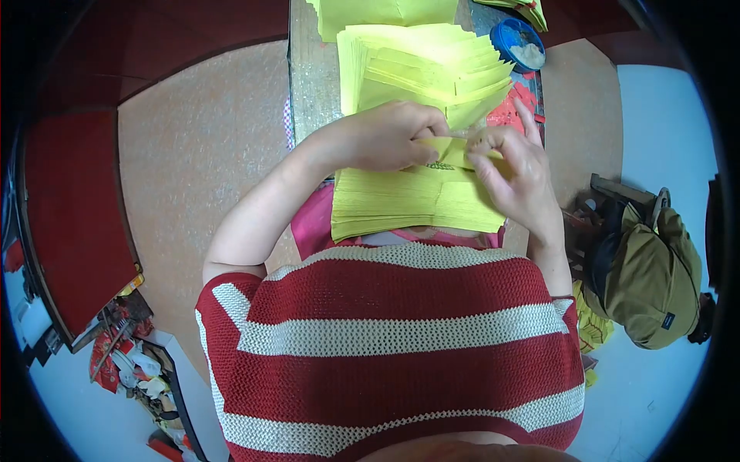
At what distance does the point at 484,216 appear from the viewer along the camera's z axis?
26.0 cm

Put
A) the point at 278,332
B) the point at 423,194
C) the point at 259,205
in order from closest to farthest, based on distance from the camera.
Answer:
1. the point at 278,332
2. the point at 259,205
3. the point at 423,194

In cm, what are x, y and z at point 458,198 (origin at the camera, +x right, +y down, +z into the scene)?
(10.7, -3.9, 24.9)

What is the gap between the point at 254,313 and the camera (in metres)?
0.196

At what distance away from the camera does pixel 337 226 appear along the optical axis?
262 mm

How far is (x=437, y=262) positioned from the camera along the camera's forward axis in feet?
0.701

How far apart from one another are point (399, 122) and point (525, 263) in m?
0.180

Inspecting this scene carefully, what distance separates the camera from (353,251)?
0.691 ft

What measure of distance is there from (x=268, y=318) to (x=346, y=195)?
14.7 cm

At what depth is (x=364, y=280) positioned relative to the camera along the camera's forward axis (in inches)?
7.60

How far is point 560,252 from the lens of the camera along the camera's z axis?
20.5cm

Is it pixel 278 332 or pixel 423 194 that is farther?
pixel 423 194

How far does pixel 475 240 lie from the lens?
27.7 centimetres

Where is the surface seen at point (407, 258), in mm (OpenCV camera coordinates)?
(40, 23, 211)

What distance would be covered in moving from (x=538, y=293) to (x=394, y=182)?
0.624 ft

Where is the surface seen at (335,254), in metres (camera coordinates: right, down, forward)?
(-0.025, 0.019, 0.208)

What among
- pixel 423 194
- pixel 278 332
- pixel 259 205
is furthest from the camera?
pixel 423 194

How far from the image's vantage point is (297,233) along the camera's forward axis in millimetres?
410

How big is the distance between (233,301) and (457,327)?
0.712ft

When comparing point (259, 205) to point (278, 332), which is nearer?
point (278, 332)

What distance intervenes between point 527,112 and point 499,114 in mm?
172

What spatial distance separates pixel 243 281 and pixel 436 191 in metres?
0.237
